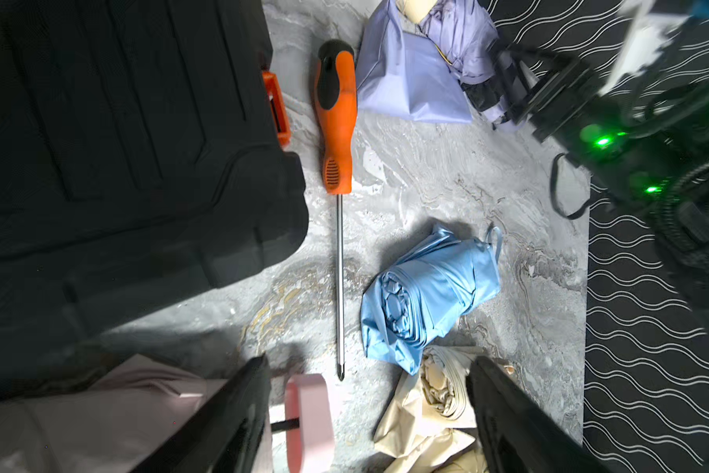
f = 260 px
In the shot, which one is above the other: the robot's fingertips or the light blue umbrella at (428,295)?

The light blue umbrella at (428,295)

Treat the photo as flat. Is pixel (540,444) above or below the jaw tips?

Below

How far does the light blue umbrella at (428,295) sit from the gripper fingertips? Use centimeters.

Approximately 14.7 cm

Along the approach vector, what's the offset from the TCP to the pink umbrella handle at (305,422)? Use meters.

Approximately 0.034 m

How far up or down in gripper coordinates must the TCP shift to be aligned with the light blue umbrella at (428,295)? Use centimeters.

Down 7.0 cm

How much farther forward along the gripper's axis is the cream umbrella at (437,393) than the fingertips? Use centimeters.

Approximately 9.6 cm

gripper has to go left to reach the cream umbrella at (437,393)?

No

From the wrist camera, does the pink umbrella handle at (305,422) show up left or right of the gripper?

Left

